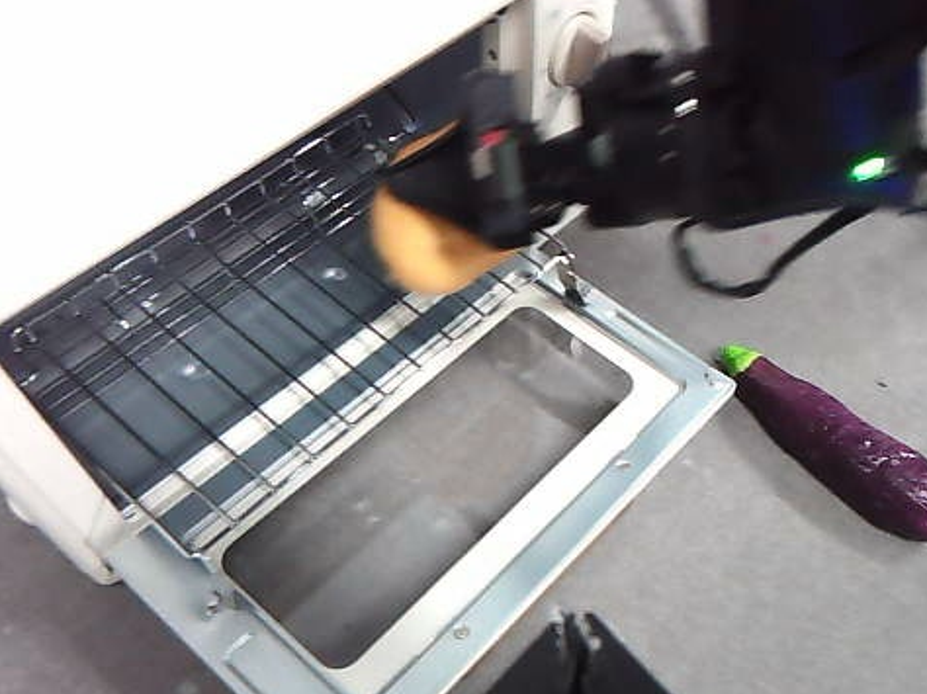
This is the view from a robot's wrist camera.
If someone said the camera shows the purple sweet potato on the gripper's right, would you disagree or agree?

agree

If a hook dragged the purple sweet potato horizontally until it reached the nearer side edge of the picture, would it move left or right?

right

